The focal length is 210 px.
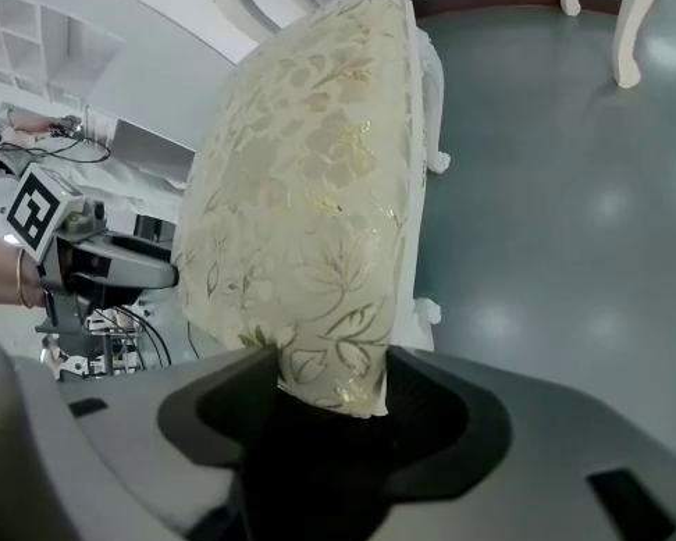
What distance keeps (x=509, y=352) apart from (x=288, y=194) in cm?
49.4

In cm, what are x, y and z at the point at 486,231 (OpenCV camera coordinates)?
(31.8, -7.5, 39.4)

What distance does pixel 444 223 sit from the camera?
430mm

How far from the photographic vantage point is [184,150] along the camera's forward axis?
79.4 cm

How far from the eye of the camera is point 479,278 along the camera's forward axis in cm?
39.2

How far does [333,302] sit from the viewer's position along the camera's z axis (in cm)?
9.5

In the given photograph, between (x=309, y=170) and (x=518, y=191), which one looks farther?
(x=518, y=191)

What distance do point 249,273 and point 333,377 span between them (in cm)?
6.9

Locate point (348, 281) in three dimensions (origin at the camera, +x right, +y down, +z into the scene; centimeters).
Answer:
(0.5, 0.5, 9.4)

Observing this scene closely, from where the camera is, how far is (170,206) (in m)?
0.955

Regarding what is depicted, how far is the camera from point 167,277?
0.171 metres

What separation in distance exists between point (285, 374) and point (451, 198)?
480mm

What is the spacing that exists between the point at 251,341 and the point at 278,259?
47mm

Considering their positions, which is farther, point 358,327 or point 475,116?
point 475,116

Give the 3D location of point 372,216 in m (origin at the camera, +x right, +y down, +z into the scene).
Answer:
(0.016, -0.024, 0.092)

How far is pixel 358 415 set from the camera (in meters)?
0.092

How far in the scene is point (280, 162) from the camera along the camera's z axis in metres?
0.108

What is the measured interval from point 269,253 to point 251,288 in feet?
0.071

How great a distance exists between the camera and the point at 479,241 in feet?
1.306

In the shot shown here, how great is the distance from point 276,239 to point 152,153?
1204 millimetres
